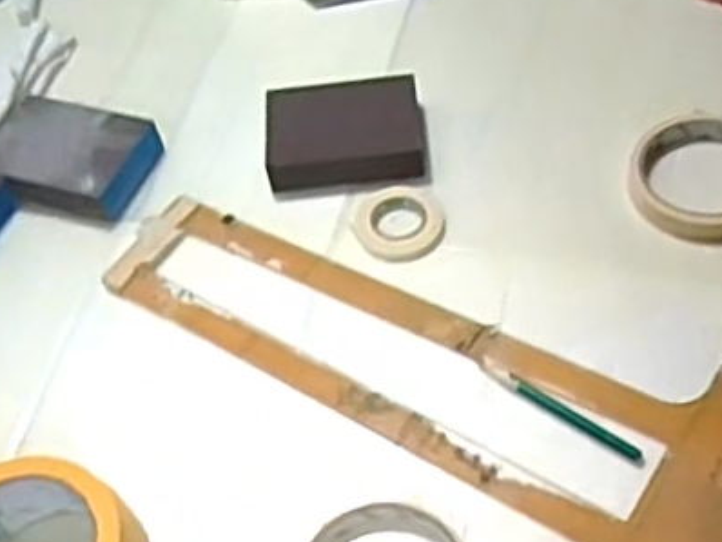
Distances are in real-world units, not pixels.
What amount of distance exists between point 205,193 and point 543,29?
26.5cm

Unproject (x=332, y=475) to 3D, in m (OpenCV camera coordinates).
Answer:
(-0.015, 0.108, 0.564)

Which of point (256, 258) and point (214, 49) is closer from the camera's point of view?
point (256, 258)

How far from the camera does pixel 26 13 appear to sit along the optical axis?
0.824 meters

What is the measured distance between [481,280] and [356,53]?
0.216 metres

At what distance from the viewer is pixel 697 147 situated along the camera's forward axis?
0.669 meters

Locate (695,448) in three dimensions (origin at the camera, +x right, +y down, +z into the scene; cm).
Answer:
(17.4, 9.2, 54.3)

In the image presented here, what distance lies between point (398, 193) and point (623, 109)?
161mm

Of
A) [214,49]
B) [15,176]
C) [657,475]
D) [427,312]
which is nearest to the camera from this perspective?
[657,475]

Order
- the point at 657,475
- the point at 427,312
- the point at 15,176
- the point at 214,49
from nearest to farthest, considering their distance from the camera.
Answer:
the point at 657,475 → the point at 427,312 → the point at 15,176 → the point at 214,49

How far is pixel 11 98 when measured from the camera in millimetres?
753

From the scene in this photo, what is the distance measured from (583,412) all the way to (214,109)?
331mm

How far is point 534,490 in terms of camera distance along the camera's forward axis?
541 millimetres

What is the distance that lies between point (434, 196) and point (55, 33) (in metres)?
0.314

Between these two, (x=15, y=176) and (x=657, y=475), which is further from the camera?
(x=15, y=176)

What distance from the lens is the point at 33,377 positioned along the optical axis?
2.049 feet

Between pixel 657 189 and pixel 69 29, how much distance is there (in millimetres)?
442

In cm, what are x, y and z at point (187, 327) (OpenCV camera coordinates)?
(-10.0, 3.3, 63.4)

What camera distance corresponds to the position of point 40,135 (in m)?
0.711

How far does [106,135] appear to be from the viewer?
0.709 m

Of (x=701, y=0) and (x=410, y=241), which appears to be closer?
(x=410, y=241)

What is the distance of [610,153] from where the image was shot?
67.7cm

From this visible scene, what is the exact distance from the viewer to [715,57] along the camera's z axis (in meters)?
0.716
